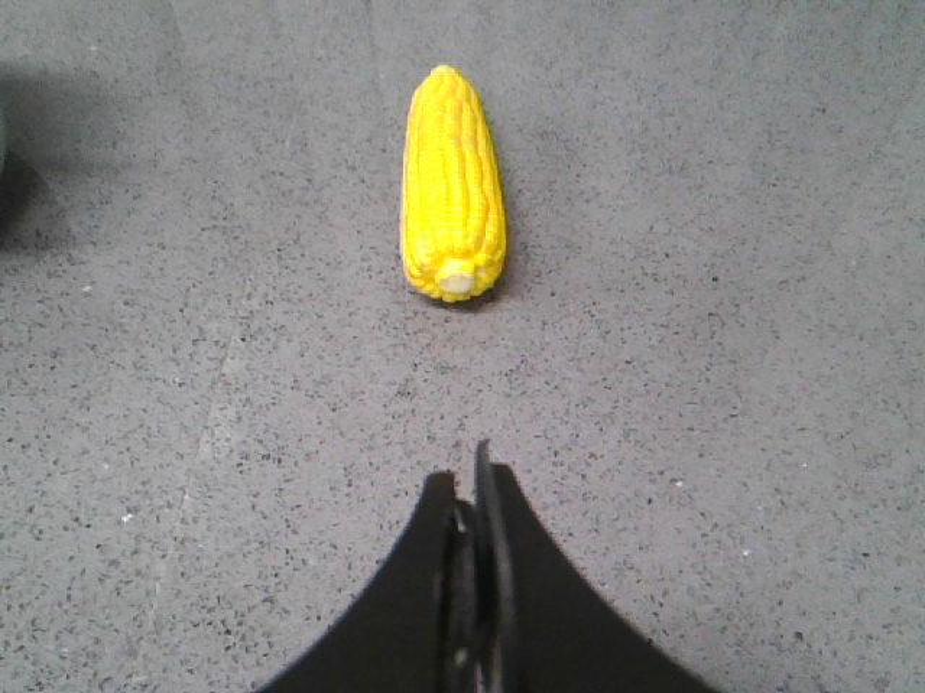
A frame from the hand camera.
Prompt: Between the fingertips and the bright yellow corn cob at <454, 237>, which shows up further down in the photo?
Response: the fingertips

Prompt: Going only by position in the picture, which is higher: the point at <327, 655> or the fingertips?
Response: the fingertips

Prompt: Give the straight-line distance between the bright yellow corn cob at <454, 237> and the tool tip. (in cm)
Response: 22.1cm

